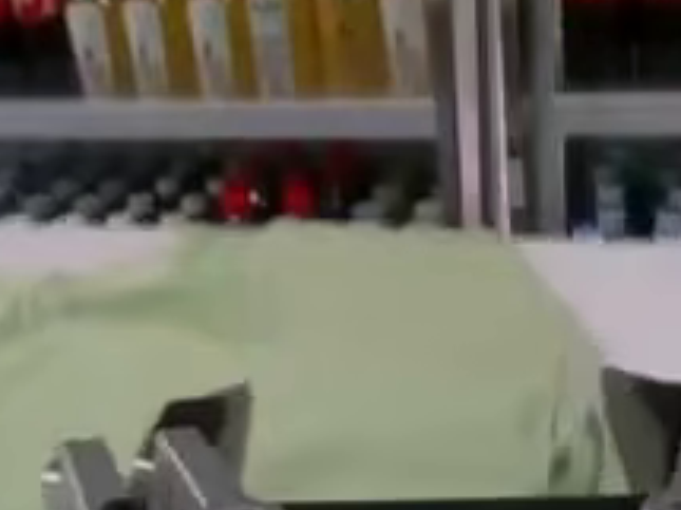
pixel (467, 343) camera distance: 43.9 centimeters
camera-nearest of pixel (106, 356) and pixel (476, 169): pixel (106, 356)
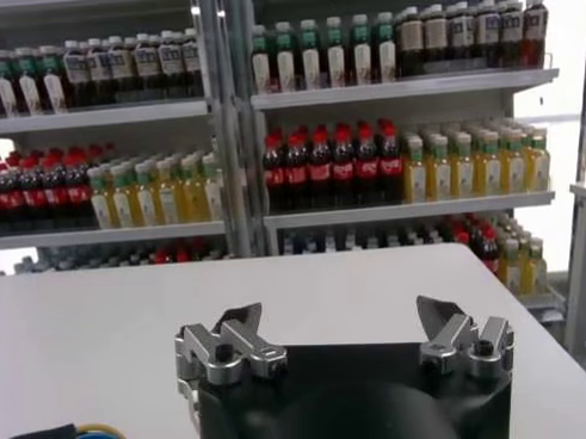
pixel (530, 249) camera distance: 115.9 centimeters
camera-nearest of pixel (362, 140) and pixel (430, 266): pixel (430, 266)
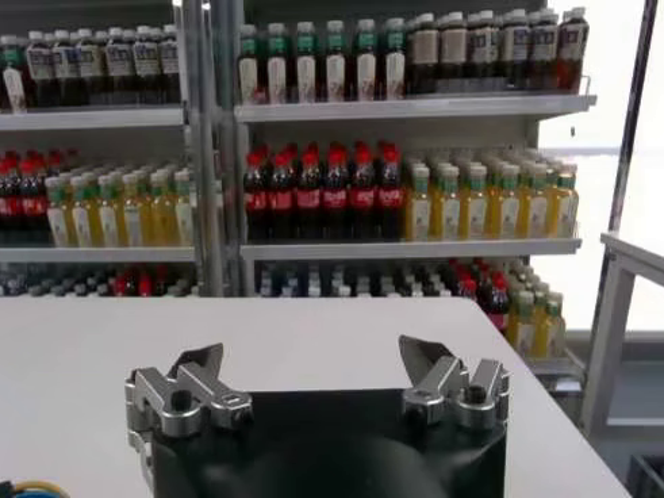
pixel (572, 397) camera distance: 120.0 centimeters
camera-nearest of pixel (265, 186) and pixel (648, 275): pixel (648, 275)
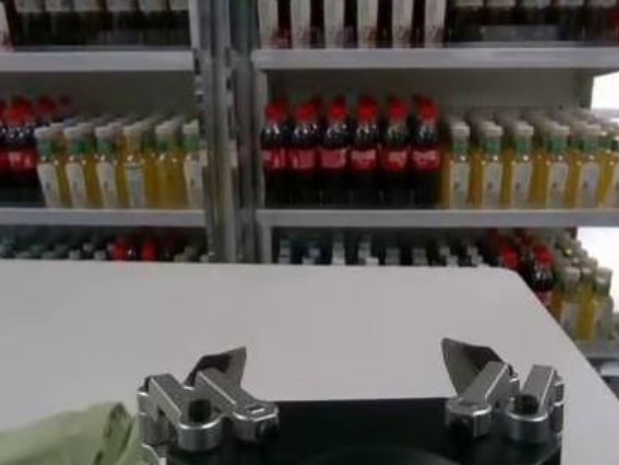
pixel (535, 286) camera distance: 117.3 centimeters
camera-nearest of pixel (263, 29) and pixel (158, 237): pixel (263, 29)
